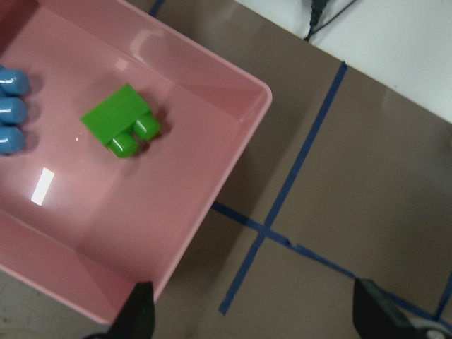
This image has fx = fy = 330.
lateral correction for the green block: left
EE-frame vertical error the green block (metres): up 0.098
the green block depth along approach from fingertips (metres): 0.189
